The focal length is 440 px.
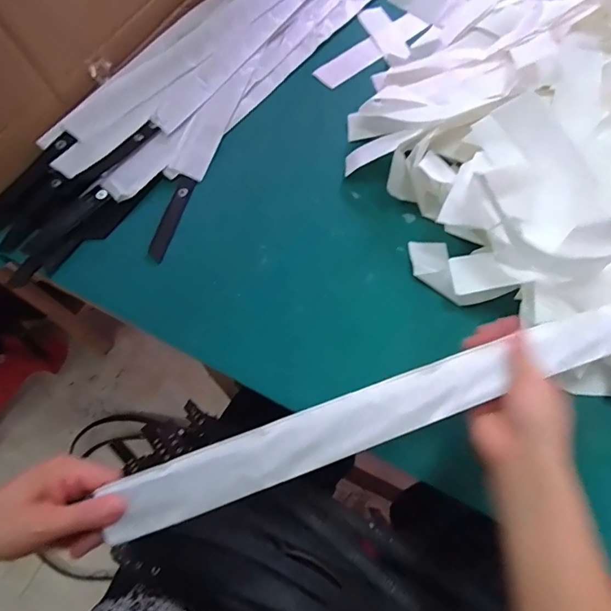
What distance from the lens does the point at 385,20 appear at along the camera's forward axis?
27.95 inches

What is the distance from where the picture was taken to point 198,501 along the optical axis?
340 millimetres

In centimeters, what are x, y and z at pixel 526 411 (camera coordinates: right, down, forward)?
(17.1, 8.2, 32.6)

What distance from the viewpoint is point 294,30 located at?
2.233 ft

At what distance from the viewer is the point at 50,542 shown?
334mm

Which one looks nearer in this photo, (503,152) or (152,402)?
(503,152)

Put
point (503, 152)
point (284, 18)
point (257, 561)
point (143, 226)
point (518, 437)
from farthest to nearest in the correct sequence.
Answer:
point (284, 18), point (143, 226), point (503, 152), point (257, 561), point (518, 437)

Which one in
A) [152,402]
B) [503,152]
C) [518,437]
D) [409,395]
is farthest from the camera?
[152,402]

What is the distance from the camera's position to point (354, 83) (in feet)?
2.13

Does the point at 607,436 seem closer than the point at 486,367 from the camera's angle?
No

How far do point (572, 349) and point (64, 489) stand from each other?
1.389 ft

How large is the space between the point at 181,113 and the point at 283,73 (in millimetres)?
176

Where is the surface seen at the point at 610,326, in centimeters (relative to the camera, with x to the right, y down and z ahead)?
(28.3, 1.9, 38.3)

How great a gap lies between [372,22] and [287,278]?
1.622 feet

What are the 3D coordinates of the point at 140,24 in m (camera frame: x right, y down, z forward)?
(-0.232, -0.398, 0.634)

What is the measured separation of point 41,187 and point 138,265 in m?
0.17

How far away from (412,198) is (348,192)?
84 millimetres

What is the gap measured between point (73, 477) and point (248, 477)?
130 millimetres

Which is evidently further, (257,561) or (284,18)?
(284,18)

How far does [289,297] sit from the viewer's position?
20.21 inches

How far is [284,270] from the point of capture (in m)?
0.52

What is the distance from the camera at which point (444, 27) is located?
2.187ft

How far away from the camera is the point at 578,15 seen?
0.52 metres
